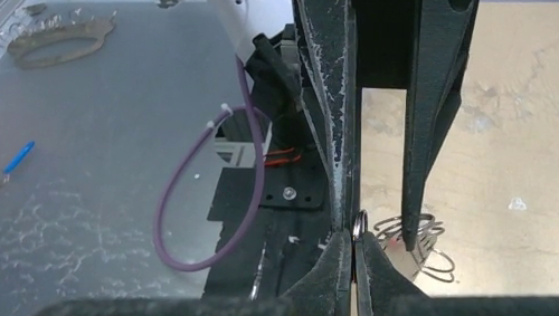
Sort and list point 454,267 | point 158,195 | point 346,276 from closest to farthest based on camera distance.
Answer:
1. point 346,276
2. point 454,267
3. point 158,195

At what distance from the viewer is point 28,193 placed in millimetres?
585

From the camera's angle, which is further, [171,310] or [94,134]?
[94,134]

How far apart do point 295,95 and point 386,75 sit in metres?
0.29

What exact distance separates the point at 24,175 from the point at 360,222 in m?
0.55

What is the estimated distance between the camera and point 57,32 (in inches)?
29.98

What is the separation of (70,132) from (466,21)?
580mm

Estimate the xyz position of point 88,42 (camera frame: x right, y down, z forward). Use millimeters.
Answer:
(-268, -166, 739)

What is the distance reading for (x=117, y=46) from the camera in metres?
0.72

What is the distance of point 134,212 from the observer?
1.766ft

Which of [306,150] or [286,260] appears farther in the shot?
[306,150]

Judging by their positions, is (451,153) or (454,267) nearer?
(454,267)

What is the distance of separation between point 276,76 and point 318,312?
369 millimetres

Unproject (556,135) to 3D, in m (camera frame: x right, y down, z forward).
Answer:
(0.303, -0.024, 0.490)

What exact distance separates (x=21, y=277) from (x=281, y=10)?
35.9 cm

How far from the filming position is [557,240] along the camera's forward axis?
422 mm

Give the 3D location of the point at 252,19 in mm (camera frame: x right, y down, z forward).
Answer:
(-23, -122, 432)

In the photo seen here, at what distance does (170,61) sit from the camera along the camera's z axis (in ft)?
2.24

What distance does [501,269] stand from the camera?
41.9 centimetres

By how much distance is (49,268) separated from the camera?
519 mm

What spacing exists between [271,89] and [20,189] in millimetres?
322

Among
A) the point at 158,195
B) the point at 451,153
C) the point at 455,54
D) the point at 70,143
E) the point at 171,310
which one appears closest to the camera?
the point at 171,310

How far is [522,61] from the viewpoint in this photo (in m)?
0.56
